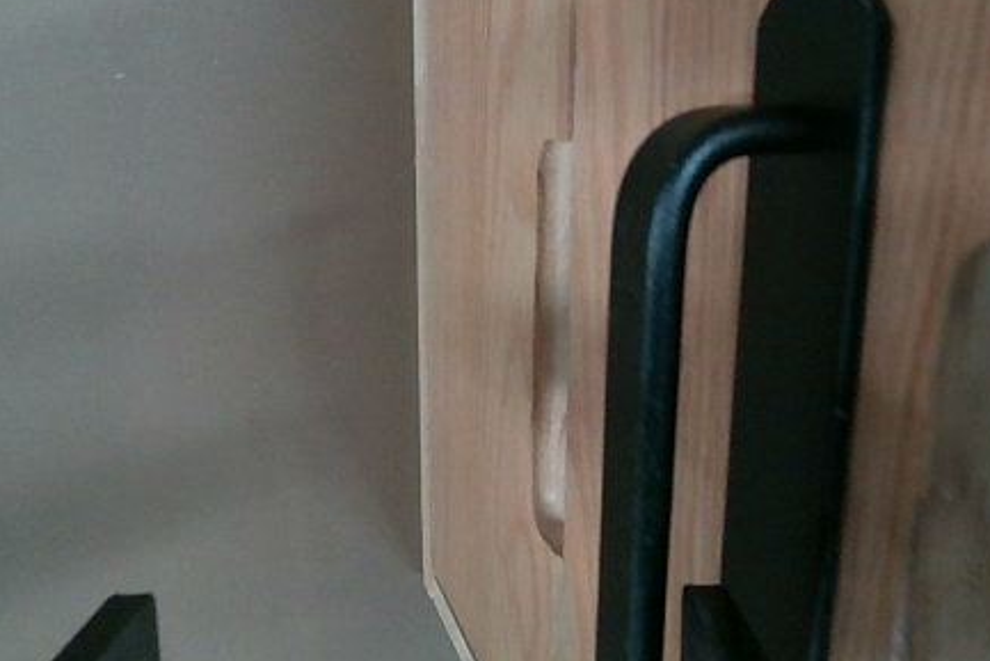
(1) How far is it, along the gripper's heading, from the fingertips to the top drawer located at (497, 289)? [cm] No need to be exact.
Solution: 15 cm
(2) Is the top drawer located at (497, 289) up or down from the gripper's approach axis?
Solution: up
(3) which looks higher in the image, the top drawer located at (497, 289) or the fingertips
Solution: the top drawer located at (497, 289)
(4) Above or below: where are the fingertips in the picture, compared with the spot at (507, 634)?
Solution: above
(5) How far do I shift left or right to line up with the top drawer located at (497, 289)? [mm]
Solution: 19 mm right
